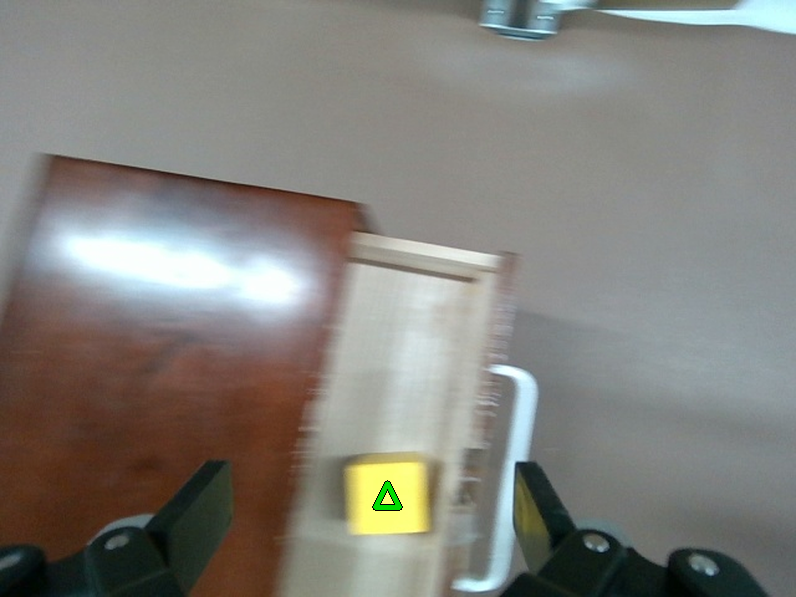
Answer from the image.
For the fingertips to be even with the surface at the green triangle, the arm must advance 0.183 m.
